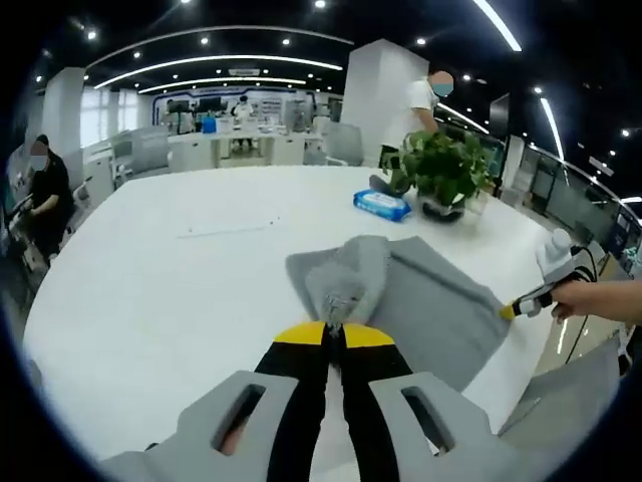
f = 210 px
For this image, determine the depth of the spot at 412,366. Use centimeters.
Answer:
22.0 cm
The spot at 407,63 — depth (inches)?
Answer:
99.3 in
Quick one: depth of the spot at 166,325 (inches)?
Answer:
8.2 in
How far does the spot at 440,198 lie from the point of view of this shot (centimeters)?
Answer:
58.2 cm
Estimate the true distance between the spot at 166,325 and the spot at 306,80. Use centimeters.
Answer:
681.7 cm
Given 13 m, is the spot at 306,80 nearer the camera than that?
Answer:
yes
